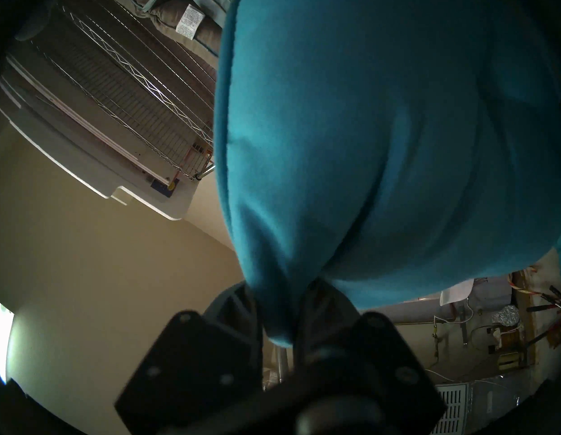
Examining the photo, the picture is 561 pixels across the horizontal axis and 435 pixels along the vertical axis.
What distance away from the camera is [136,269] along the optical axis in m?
1.764

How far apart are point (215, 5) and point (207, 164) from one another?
2.325 feet

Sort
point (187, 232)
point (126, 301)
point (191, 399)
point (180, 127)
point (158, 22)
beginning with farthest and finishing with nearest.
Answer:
point (187, 232), point (126, 301), point (180, 127), point (158, 22), point (191, 399)

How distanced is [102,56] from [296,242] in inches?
45.42

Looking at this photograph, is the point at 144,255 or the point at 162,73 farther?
the point at 144,255

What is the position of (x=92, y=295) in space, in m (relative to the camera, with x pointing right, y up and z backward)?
(-1.422, -0.596, -1.429)

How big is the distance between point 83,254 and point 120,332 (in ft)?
2.215

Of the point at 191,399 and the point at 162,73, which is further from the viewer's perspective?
the point at 162,73

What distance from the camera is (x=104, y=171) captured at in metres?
0.724

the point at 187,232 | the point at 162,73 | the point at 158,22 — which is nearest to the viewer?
the point at 158,22

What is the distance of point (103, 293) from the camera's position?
1.490m

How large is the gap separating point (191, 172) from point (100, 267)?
4.190ft

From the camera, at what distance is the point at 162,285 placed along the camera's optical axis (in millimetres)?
1924

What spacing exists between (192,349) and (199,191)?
1.910 m

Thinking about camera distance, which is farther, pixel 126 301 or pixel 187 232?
pixel 187 232

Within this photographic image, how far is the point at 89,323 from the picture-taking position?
136.3 centimetres

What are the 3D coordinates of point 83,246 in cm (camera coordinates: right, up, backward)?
(-147.8, -22.3, -142.3)

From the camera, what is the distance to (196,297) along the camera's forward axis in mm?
2158

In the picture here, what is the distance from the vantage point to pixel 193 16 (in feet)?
1.456

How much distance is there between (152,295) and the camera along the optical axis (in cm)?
182.7

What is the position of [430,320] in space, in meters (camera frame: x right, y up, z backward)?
(1.213, -0.830, -1.592)

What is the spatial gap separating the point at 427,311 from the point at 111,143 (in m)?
2.218

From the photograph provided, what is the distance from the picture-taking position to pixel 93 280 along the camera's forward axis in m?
1.450
